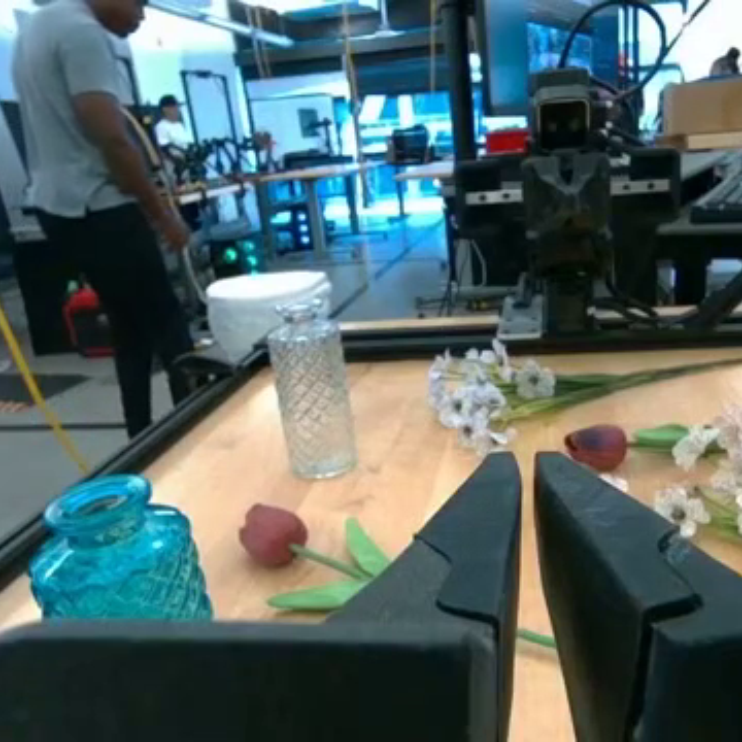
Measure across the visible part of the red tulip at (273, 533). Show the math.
Real span ≈ 3.3 cm
Opposite edges: (262, 562), (282, 510)
Apparent span = √((282 - 262)² + (562 - 510)²) = 56 px
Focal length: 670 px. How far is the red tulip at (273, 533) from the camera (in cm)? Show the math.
Distance from the camera = focal length × real span / apparent span = 670 × 3.3 / 56 = 39.5 cm
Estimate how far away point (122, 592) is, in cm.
21.7
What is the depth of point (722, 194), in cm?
123.9
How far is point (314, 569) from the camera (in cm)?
40.2
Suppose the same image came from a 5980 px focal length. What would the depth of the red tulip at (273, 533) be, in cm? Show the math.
Distance from the camera = focal length × real span / apparent span = 5980 × 3.3 / 56 = 352.4 cm
